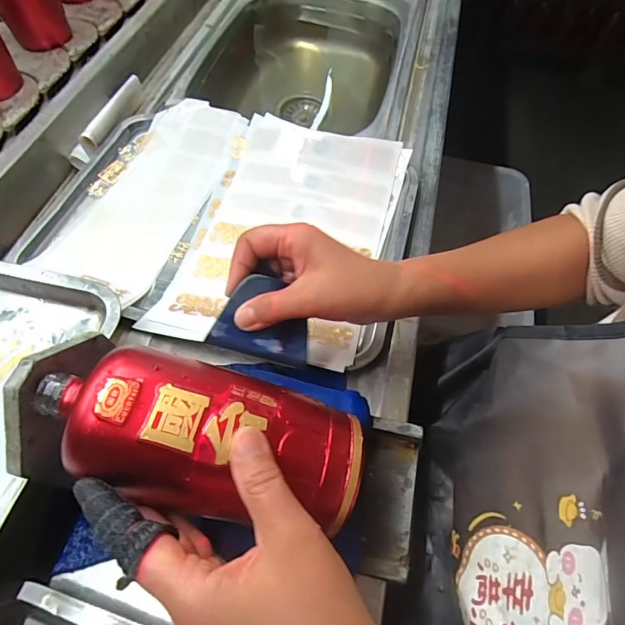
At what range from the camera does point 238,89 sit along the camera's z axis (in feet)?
2.846

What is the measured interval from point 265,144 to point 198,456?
0.404m

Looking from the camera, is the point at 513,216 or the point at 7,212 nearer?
the point at 7,212

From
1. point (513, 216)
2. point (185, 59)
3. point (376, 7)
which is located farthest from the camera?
point (513, 216)

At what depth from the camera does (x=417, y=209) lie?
1.479 ft

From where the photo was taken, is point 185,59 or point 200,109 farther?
point 185,59

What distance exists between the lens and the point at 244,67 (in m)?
0.847

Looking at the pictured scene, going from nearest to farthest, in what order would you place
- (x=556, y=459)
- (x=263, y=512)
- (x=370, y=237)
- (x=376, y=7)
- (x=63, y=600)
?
(x=263, y=512), (x=556, y=459), (x=63, y=600), (x=370, y=237), (x=376, y=7)

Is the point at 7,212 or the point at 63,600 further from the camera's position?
the point at 7,212

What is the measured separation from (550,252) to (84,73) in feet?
2.064

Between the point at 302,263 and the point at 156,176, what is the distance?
0.314m

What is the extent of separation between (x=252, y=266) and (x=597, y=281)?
27.3 centimetres

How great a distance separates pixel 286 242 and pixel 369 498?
19.5 cm

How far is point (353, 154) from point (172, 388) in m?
0.371

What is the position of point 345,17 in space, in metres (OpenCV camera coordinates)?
(0.064, -0.564, 0.778)

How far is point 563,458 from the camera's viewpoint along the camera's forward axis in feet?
0.694

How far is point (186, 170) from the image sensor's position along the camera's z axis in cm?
50.7

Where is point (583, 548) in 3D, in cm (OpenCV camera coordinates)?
(12.9, 11.2, 19.4)

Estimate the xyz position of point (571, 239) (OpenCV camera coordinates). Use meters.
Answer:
(0.204, -0.057, 0.320)

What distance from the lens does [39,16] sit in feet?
1.869

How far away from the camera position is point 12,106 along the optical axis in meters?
0.523

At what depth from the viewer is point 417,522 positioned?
32.7 centimetres

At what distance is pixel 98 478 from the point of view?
21.2cm
